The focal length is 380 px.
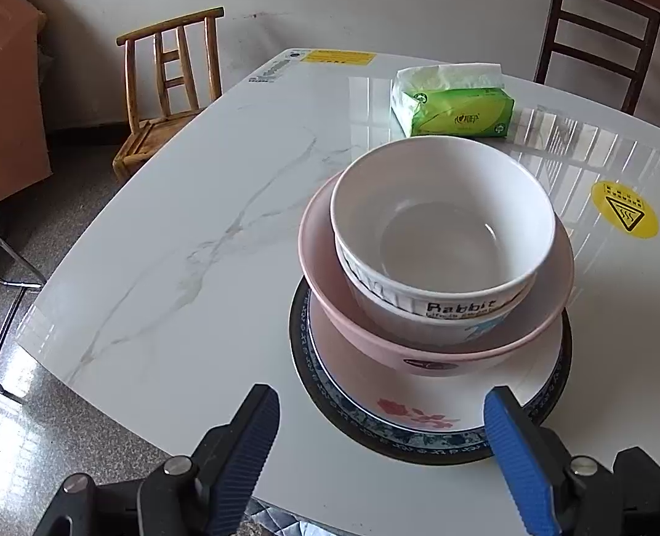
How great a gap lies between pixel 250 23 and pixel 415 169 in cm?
131.5

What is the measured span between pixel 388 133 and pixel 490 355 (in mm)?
363

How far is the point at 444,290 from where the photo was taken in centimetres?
20.5

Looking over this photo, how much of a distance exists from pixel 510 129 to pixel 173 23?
119.6 cm

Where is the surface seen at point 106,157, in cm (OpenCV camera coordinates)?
(-124.2, -61.2, 175.4)

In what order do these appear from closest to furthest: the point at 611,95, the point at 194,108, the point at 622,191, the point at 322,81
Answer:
the point at 622,191 → the point at 322,81 → the point at 611,95 → the point at 194,108

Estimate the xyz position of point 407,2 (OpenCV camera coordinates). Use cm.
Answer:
(21.0, -84.0, 95.6)

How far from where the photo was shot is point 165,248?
354 mm

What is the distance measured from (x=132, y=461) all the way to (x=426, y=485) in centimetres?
92.8

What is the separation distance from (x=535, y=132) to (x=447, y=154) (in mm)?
335

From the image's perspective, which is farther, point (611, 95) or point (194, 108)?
point (194, 108)

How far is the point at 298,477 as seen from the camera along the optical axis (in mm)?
214

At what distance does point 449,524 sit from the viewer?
0.184m

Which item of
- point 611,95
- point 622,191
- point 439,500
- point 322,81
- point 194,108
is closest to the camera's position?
point 439,500

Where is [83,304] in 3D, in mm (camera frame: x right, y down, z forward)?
(-251, 33, 321)

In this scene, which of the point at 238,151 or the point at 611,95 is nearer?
the point at 238,151

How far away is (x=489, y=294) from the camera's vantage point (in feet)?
0.485

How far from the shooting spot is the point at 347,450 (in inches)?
8.77

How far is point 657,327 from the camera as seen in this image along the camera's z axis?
0.799ft

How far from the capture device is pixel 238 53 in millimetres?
1272

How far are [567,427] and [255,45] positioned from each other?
147.4cm

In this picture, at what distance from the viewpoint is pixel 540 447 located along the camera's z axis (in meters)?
0.074

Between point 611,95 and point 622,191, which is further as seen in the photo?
point 611,95
